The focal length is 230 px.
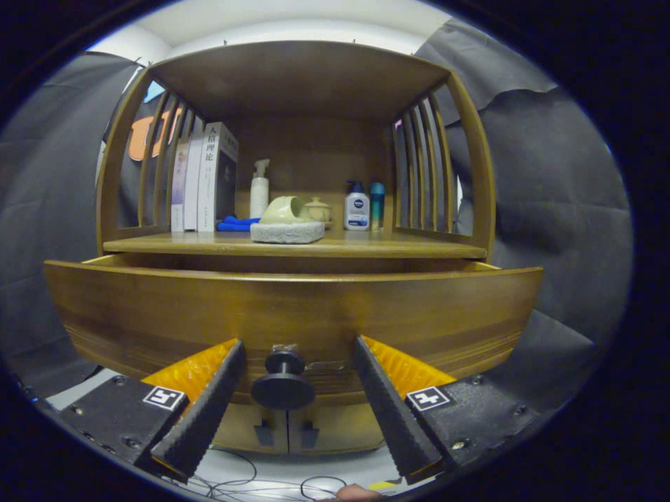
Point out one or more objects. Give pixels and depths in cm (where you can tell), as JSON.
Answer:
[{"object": "white pump bottle", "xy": [259, 188], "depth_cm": 48.9}, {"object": "drawer knob", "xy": [283, 382]}, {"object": "countertop", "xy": [297, 245], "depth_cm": 22.6}]

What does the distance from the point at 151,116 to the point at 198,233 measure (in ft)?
3.170

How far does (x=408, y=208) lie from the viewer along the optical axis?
50.9 cm

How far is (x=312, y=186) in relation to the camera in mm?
558

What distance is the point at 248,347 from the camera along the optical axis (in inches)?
5.44

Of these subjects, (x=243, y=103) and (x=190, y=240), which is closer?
(x=190, y=240)

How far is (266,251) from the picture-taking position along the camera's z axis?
0.700 feet

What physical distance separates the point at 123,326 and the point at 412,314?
24.6 cm

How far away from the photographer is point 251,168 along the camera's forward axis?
20.60 inches

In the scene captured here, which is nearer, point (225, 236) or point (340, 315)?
point (340, 315)

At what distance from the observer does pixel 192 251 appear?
19.9 cm

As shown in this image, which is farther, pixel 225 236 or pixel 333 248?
pixel 225 236

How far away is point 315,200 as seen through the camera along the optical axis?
517 mm

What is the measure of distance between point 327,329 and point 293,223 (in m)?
0.134

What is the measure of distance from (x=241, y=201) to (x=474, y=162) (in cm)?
53.1

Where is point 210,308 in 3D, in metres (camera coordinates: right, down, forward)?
(-0.083, 0.045, 0.130)

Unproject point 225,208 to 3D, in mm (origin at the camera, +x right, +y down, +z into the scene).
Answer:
(-242, -110, 452)

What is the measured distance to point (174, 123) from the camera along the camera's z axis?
1.038ft
